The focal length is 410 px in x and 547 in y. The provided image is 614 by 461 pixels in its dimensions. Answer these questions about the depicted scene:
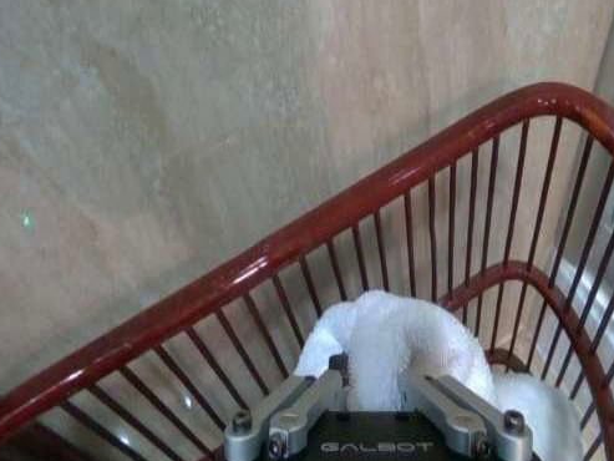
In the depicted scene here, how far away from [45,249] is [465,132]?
249 millimetres

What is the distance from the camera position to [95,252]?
254mm

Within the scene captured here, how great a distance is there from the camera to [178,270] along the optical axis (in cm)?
28.1

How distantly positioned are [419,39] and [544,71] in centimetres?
12.0

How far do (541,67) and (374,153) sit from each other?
138 millimetres

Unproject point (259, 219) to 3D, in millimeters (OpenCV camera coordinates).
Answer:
(-32, -6, 282)

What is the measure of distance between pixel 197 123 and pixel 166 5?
0.050 meters

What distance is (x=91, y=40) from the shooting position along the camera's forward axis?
19.4 centimetres

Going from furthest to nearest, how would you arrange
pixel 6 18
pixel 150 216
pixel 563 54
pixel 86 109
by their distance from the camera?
pixel 563 54 → pixel 150 216 → pixel 86 109 → pixel 6 18

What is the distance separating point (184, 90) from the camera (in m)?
0.219

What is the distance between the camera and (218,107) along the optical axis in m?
0.230

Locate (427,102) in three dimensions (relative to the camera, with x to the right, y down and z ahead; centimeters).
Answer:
(8.4, -6.7, 27.4)

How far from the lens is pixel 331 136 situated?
264 mm

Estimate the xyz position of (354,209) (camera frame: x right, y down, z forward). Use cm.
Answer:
(2.8, -0.9, 23.5)

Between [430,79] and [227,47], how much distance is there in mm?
133

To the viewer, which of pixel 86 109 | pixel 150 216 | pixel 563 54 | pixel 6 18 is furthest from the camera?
pixel 563 54

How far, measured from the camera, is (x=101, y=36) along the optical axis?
0.638 ft

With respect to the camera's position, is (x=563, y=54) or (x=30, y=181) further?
(x=563, y=54)

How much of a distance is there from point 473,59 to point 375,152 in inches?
3.23

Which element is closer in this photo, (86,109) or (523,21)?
(86,109)

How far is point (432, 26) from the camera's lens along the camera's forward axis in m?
0.245

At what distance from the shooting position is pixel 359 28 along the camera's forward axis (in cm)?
23.1
